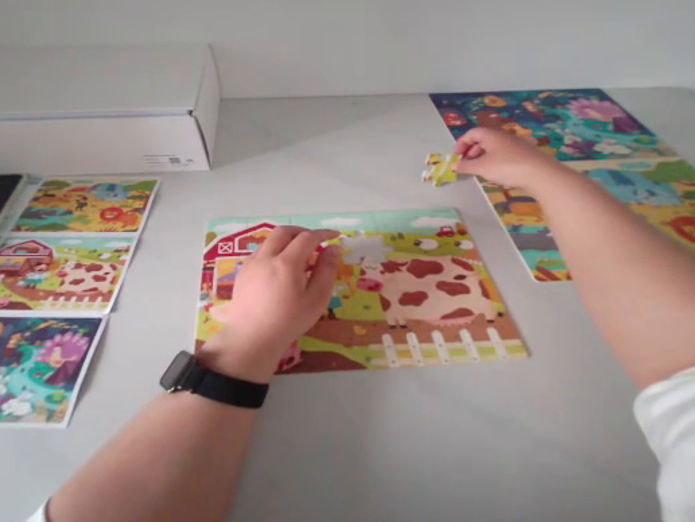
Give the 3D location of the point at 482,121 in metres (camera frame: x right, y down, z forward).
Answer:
(0.222, -0.302, 0.676)

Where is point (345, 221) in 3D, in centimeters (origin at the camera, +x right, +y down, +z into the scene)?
(-0.3, -6.6, 53.0)

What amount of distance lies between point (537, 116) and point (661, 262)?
1.552 feet

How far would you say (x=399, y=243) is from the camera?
51.6 cm

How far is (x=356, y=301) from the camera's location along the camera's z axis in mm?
469

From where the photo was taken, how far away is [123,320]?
1.422 feet

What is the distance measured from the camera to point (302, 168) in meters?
0.58

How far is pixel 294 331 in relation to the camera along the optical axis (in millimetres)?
378

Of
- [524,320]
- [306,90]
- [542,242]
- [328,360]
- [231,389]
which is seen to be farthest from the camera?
[306,90]

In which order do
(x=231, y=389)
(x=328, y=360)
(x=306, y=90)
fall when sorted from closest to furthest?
1. (x=231, y=389)
2. (x=328, y=360)
3. (x=306, y=90)

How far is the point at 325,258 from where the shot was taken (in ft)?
1.32

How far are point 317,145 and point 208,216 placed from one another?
22.6 centimetres

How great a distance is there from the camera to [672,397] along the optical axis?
1.066ft

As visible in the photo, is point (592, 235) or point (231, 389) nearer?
point (231, 389)

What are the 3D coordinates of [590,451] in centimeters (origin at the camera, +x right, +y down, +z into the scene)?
(19.4, 19.9, 41.8)

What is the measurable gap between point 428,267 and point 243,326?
9.08 inches

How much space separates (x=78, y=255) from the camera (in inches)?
18.47

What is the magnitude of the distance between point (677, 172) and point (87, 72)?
0.90 meters

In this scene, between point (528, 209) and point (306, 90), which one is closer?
point (528, 209)

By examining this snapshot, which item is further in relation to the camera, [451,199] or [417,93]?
[417,93]

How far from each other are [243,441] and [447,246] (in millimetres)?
328

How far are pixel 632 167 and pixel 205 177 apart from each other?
60.9 centimetres

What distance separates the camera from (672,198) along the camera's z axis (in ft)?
2.00
